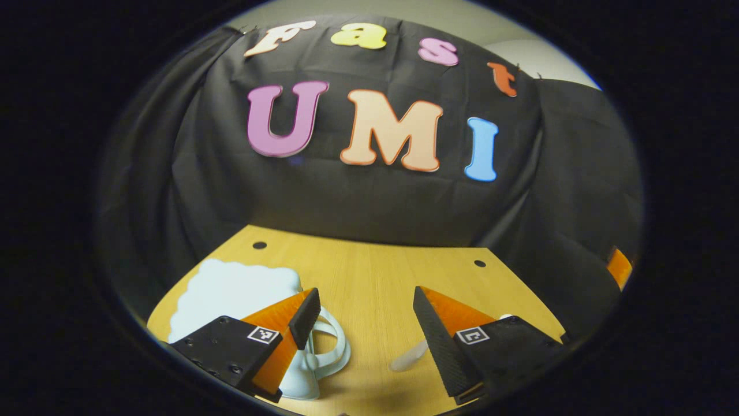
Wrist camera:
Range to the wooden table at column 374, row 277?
The wooden table at column 374, row 277 sits about 51.8 cm away.
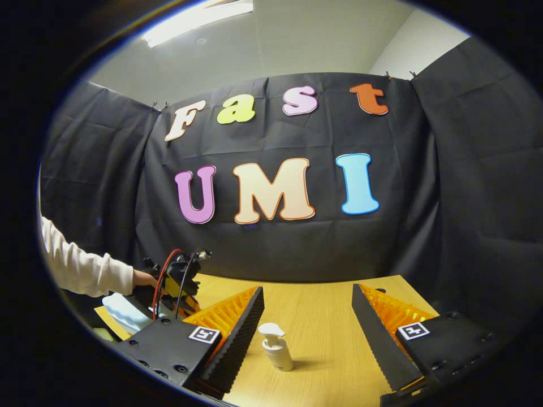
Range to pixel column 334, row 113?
Pixel column 334, row 113 sits about 80.2 cm away.
